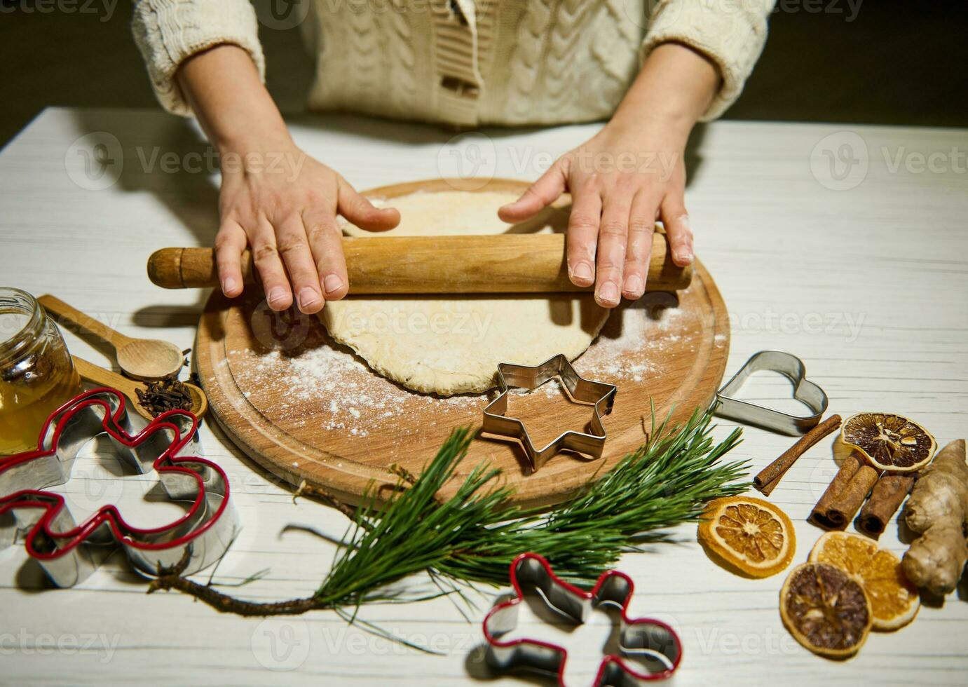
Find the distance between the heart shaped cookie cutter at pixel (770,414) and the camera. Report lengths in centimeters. Around 55.3 centimeters.
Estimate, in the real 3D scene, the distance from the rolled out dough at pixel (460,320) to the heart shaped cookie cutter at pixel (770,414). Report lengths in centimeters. Roughly 21.4 centimeters in a straight line.
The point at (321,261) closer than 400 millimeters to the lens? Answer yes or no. No.
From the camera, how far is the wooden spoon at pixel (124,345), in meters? Somewhere near 0.587 meters.
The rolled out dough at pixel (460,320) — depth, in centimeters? About 59.6 centimeters.
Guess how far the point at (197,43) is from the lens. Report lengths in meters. That's 0.676 meters.
